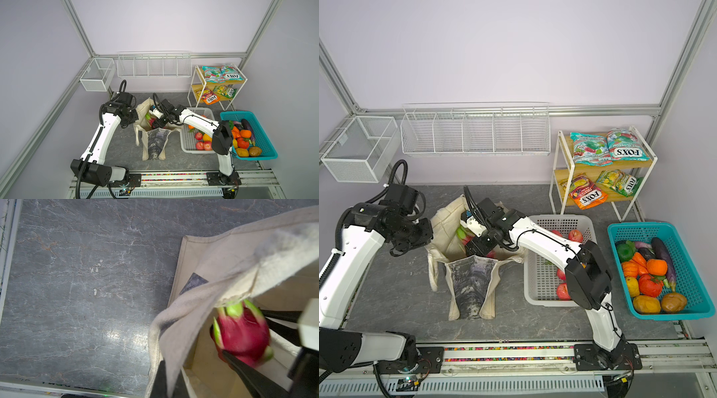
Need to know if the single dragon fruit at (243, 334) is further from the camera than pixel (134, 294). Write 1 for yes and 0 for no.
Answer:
0
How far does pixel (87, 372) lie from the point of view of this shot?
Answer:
~0.319 m
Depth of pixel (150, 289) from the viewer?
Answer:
~0.310 m
